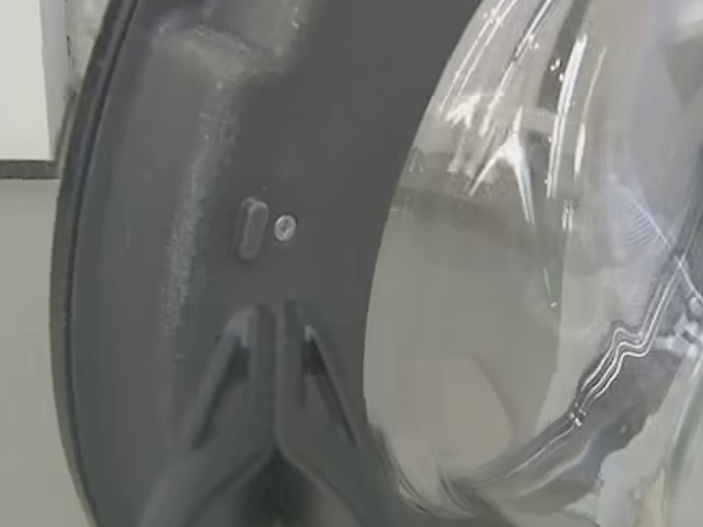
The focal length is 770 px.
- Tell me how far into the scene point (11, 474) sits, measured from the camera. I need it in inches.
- It's 30.5 inches away.
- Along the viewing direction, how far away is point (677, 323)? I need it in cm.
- Close to 24.0 centimetres.
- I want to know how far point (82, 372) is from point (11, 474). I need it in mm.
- Estimated: 690 millimetres.
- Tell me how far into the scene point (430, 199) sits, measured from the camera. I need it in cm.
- 21.3 centimetres or so.
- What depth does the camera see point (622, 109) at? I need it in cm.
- 21.6 centimetres from the camera.
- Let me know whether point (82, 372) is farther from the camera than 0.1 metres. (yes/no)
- Yes.
